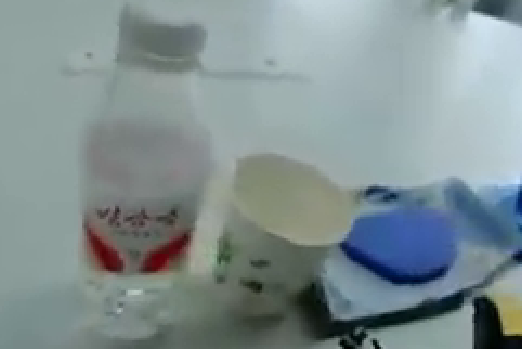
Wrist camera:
Question: quick one: does the blue disc move right or left to get to the paper cup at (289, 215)?
Answer: left

Question: Hey, can you tell me if the paper cup is narrower than 70 mm? (Y/N)
Answer: Y

